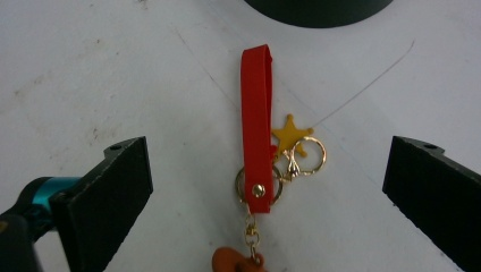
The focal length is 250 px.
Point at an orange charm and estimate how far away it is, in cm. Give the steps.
Location: (226, 261)
Edges: (212, 259), (262, 259)
Size in the image = 262 − 212 = 50 px
Physical size ≈ 2.9 cm
Depth = focal length × physical size / size in the image = 250 × 2.9 / 50 = 14.5 cm
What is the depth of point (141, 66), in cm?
18.3
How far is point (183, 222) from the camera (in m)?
0.151
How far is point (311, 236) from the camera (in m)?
0.145
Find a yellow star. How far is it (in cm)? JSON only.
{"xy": [289, 134], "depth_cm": 16.1}
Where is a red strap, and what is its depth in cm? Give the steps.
Location: (255, 73)
Edges: (256, 48), (258, 212)
Size in the image = √((258 − 256)² + (212 − 48)²) = 164 px
Physical size ≈ 10.4 cm
Depth = focal length × physical size / size in the image = 250 × 10.4 / 164 = 15.9 cm
